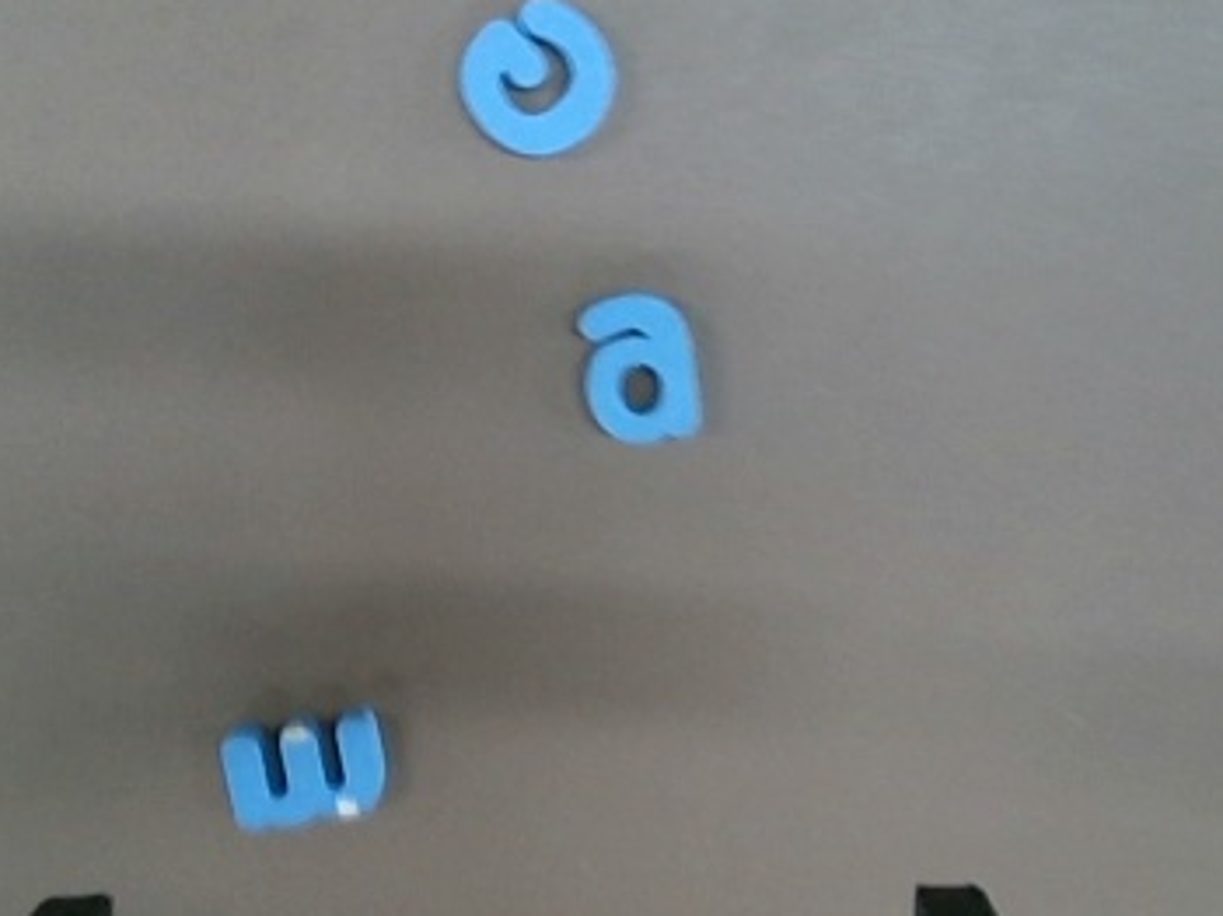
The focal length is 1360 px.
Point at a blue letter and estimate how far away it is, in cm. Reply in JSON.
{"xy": [641, 333], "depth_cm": 29.9}
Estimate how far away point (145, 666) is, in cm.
32.2
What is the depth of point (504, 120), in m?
0.288
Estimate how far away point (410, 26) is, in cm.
29.2
